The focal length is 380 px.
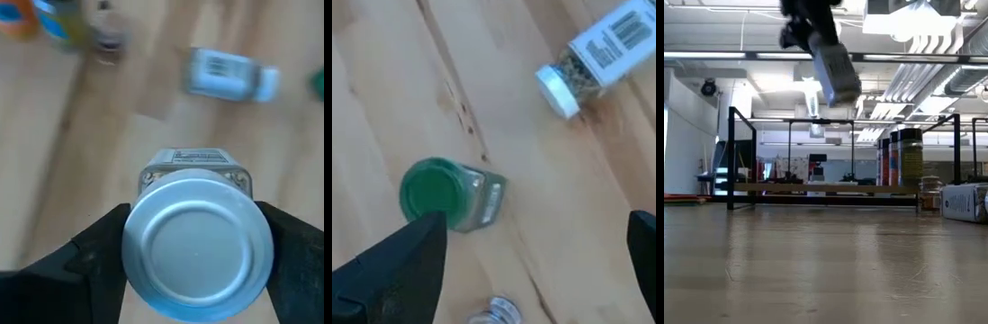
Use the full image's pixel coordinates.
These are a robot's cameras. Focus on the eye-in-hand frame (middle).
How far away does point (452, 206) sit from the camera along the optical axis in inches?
8.75

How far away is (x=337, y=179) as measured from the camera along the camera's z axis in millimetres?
360

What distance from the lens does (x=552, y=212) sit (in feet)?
1.034

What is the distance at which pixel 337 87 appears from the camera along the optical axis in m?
0.367

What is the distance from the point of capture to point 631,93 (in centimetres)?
30.9

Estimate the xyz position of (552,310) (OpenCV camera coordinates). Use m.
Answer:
(0.048, 0.121, 0.309)

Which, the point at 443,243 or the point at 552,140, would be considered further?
the point at 552,140

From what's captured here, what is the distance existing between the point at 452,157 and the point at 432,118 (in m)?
0.040

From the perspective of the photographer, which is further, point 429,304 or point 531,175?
point 531,175

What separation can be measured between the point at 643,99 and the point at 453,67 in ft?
0.544

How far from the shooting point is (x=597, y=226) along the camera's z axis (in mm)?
307

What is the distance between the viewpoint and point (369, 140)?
0.356 metres

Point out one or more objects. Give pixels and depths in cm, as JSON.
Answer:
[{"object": "green-lidded jar", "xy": [444, 197], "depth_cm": 22.4}]

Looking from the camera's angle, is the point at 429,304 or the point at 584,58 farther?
the point at 584,58

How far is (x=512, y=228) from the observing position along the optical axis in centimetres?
32.1

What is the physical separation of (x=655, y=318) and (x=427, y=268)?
0.183 feet

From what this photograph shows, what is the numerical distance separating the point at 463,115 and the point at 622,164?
14.2 centimetres

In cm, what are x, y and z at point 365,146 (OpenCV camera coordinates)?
(-11.9, -1.4, 35.6)
